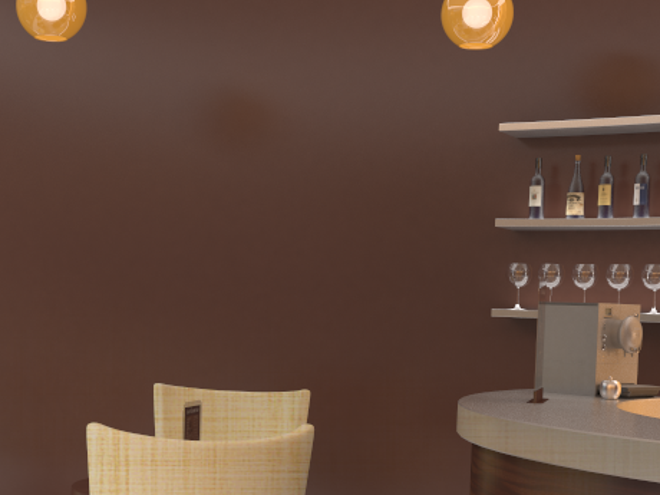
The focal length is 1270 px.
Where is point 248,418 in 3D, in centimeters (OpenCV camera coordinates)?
(-38, 80, 590)

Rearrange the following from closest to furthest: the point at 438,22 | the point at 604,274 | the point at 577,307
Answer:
1. the point at 577,307
2. the point at 604,274
3. the point at 438,22

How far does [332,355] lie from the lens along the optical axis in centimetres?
658

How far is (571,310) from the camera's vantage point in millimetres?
4755

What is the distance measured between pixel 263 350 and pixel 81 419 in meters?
1.09

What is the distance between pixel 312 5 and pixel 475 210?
1.38 meters

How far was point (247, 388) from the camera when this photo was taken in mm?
6691

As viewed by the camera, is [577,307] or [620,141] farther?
[620,141]

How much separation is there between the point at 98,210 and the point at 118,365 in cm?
85

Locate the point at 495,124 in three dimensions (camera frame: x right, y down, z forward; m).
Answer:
(0.80, -0.59, 6.35)

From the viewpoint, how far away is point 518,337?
6230mm

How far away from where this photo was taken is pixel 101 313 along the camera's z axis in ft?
22.5

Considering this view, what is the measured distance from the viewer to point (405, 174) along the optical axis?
6510 mm

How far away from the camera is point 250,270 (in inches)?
265

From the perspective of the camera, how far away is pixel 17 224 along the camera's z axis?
6936 mm

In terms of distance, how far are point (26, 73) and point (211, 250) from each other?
1418 mm

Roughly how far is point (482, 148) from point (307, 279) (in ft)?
3.64

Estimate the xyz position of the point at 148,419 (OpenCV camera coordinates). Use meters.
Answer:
(-0.98, 0.93, 6.79)

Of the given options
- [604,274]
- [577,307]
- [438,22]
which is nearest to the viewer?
[577,307]

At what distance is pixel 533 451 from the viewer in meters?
3.41

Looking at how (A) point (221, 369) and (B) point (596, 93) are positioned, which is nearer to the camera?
(B) point (596, 93)

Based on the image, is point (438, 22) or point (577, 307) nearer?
point (577, 307)

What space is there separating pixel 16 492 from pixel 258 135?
2363 mm
